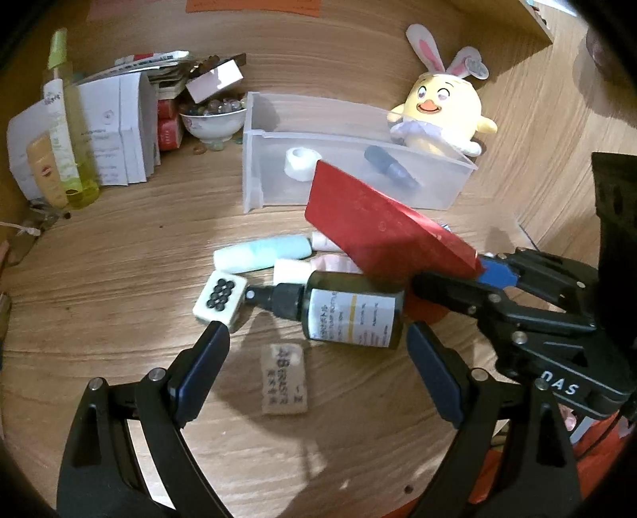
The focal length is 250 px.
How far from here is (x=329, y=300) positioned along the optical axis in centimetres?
11.9

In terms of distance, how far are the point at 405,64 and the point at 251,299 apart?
1.632ft

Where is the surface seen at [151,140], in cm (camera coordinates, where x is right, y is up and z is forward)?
(-19.6, 13.8, 21.3)

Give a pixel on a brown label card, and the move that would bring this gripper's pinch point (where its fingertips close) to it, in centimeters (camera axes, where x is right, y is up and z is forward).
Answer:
[285,378], offset (-1.7, -2.9, -1.3)

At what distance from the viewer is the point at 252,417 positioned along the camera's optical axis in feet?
0.354

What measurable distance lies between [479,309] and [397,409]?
7.7 cm

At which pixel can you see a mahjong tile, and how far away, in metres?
(220, 299), 0.136 metres

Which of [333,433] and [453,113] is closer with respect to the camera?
[333,433]

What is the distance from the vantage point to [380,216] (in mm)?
143

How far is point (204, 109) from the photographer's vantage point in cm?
25.2

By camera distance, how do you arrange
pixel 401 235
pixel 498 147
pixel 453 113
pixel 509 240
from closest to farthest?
pixel 401 235, pixel 509 240, pixel 453 113, pixel 498 147

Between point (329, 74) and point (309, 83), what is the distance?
0.132 ft

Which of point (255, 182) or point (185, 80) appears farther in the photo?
point (185, 80)

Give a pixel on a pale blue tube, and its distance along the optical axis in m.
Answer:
(262, 253), 0.170 m

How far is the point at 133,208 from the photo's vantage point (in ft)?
0.636

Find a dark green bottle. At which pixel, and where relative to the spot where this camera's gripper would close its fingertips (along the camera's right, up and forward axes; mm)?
[350,314], offset (16, 7, -15)

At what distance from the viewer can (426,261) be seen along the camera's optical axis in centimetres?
13.2

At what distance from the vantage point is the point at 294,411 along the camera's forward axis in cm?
10.8

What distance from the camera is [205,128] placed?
26.3 cm

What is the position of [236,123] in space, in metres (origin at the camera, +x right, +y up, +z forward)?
(-0.109, 0.180, 0.281)

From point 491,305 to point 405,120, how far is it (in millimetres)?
345
